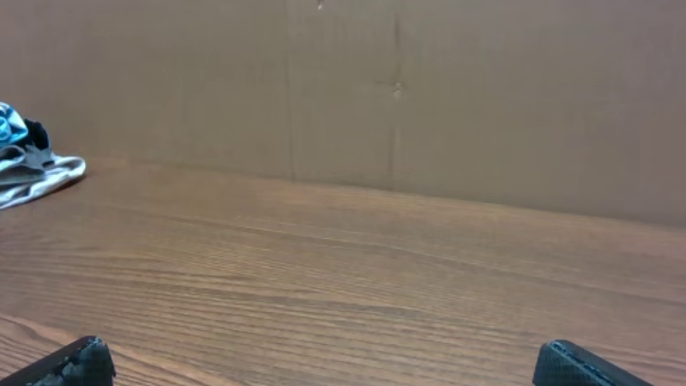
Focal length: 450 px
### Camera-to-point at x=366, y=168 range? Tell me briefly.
Roughly 0.654 m.

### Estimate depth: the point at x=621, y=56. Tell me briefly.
Maybe 0.524 m.

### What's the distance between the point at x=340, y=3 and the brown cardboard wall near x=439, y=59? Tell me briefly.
About 0.143 m apart.

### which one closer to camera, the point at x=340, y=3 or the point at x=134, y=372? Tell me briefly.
The point at x=134, y=372 is closer.

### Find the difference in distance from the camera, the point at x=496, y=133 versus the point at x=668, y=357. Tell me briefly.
Approximately 0.228 m.

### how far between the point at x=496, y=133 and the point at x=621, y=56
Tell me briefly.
The distance is about 0.156 m.

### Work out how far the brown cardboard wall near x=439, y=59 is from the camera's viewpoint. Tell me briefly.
Depth: 0.572 m.

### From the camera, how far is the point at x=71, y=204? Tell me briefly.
Estimated at 0.592 m.

